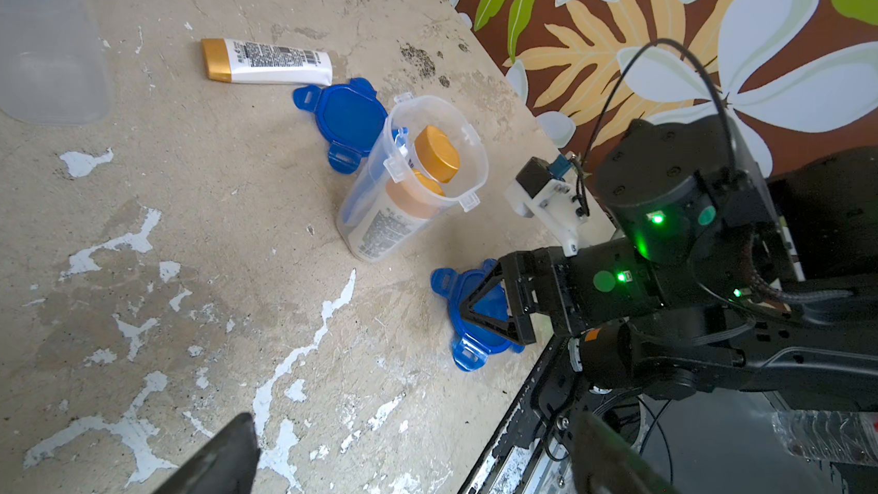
Which is the more distant of the small toothpaste tube at pixel column 240, row 60 and the blue lid at pixel column 350, row 114?
Answer:
The blue lid
How long is the small toothpaste tube at pixel column 240, row 60 at its longest point? I need it in cm.
Answer:
11.7 cm
